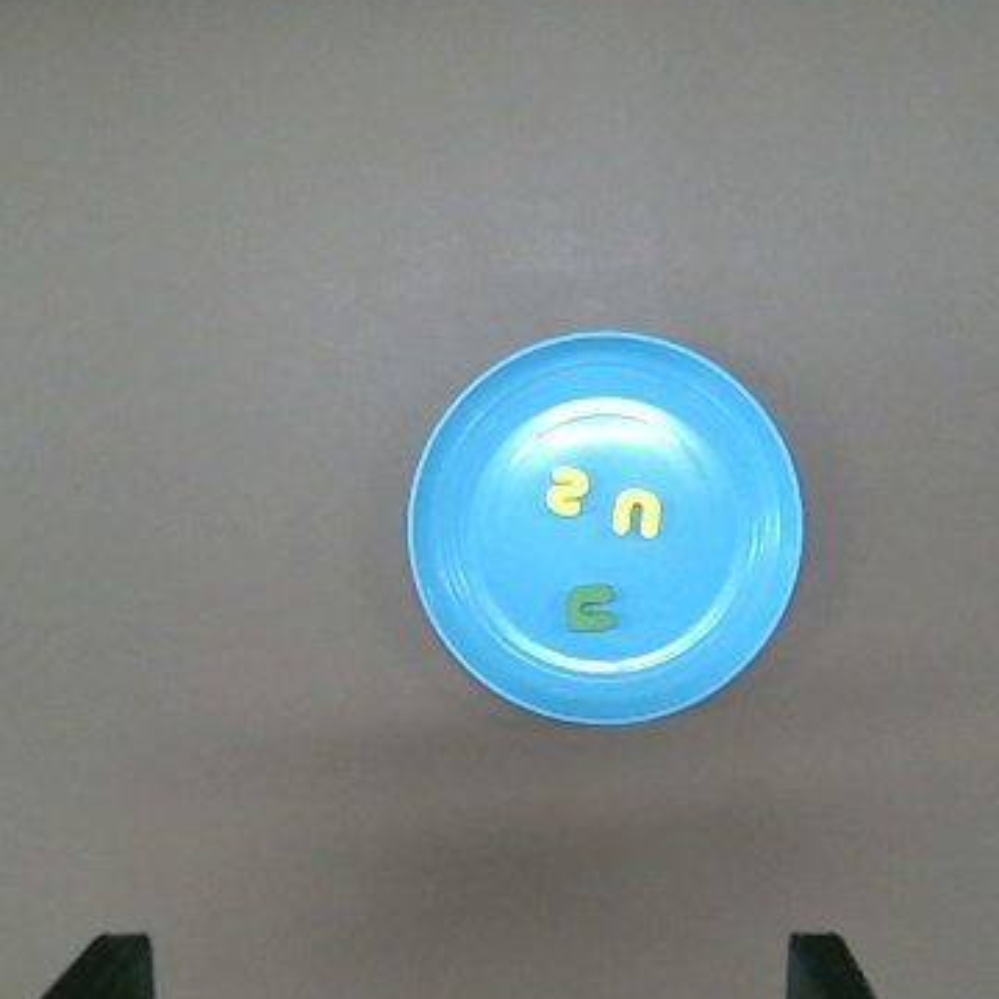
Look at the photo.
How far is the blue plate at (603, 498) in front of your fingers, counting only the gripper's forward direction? 0.397 meters.
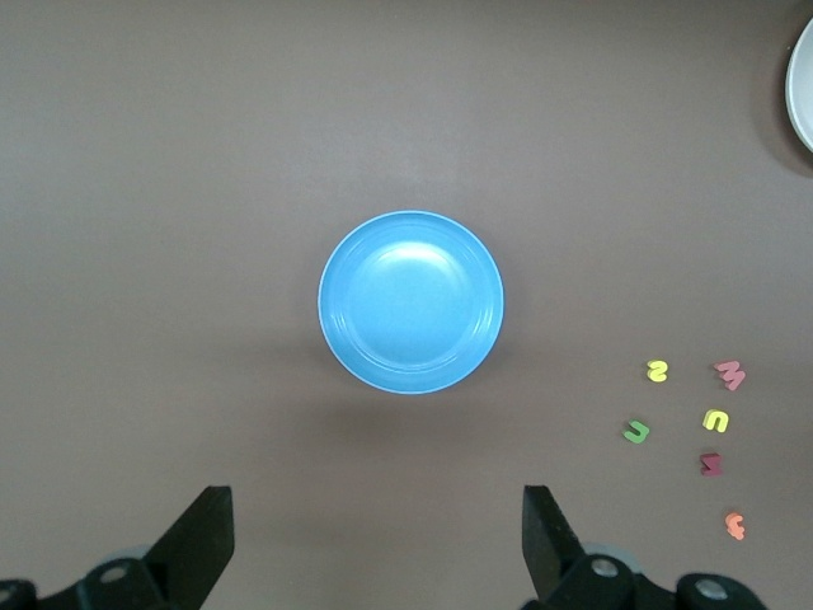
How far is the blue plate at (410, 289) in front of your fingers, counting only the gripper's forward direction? 0.382 meters.
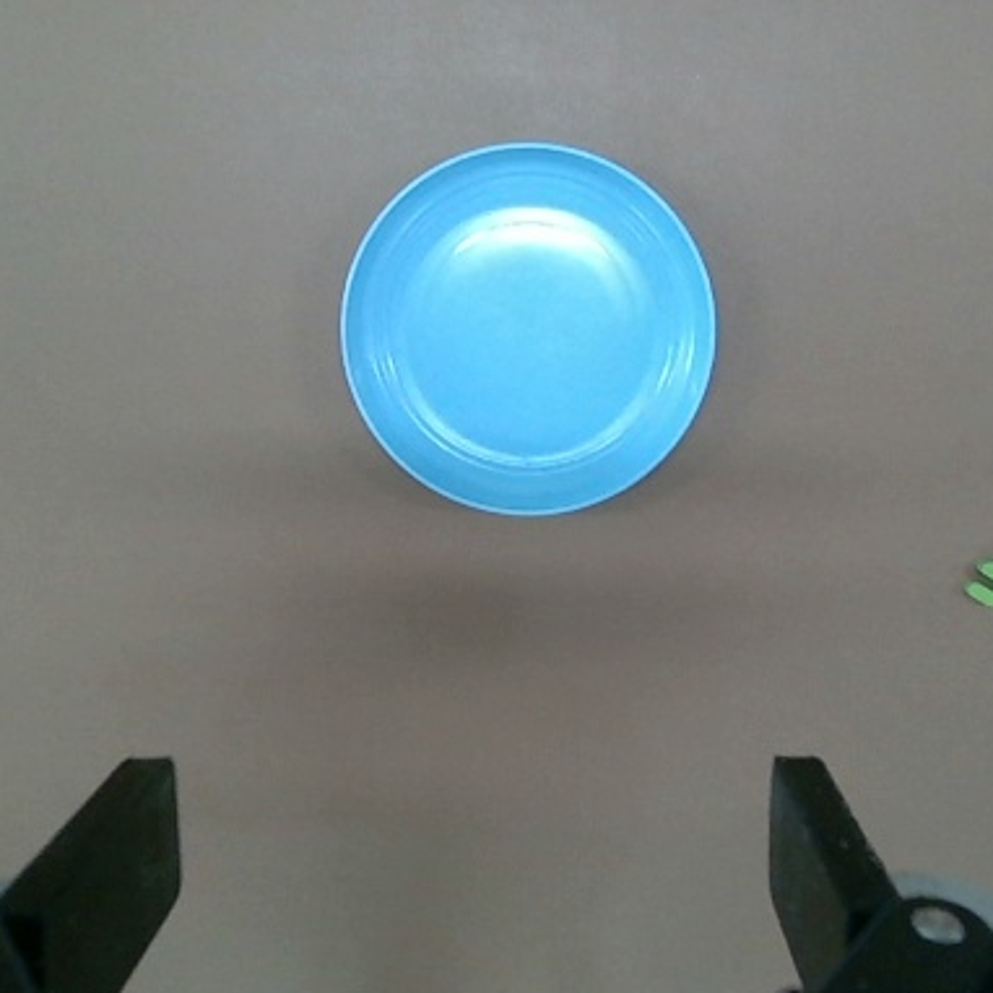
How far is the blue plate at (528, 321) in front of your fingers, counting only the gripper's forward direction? 0.392 meters.
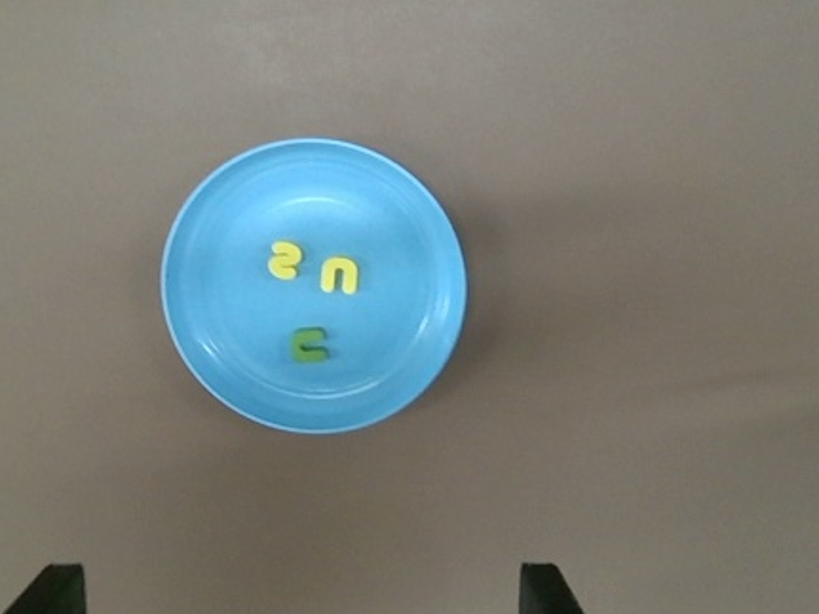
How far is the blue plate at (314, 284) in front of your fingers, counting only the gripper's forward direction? 0.336 meters.
